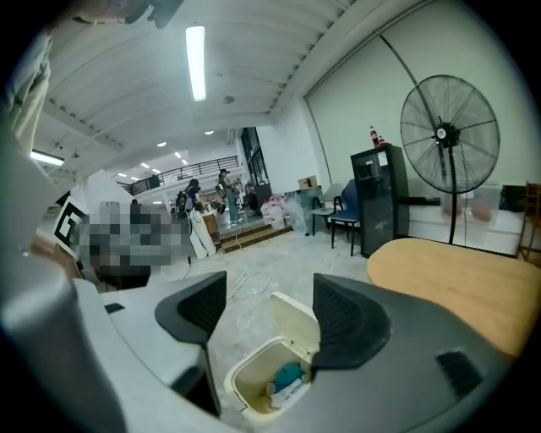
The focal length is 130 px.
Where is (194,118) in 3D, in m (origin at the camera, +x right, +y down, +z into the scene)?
(-1.604, -2.072, 2.174)

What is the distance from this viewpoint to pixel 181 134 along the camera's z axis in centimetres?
221.1

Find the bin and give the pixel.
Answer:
(254, 372)

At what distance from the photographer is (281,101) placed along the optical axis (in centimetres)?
224.1

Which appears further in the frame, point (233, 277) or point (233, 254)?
point (233, 254)

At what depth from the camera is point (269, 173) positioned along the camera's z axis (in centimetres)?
417.3

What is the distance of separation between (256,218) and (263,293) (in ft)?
8.014

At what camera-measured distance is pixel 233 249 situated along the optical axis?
2.270m

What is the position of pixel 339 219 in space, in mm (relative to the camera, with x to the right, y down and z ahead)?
(808, 66, 1342)

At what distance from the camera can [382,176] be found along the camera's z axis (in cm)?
79.6

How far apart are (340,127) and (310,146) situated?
2.041 ft

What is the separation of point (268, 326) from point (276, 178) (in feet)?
11.718

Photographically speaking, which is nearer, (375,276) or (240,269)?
(375,276)

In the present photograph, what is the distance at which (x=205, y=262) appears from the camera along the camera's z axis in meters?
1.973

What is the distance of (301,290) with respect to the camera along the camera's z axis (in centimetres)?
100.1

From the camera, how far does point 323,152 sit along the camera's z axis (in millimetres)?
2121

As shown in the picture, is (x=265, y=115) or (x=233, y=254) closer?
(x=233, y=254)

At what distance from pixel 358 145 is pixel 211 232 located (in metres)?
3.028
